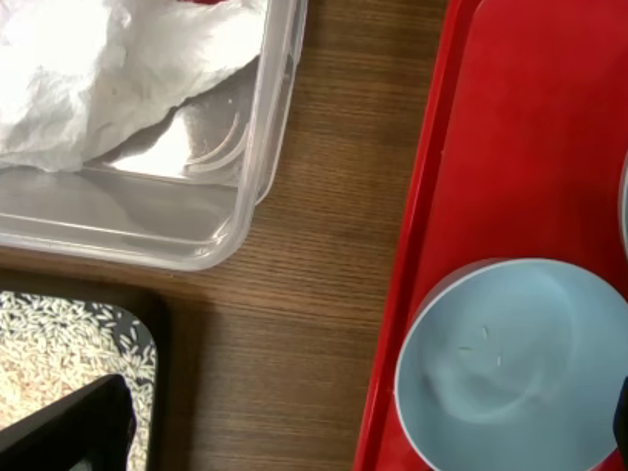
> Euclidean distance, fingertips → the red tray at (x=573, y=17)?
0.224 metres
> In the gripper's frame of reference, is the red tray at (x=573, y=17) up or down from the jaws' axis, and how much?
up 0.057 metres
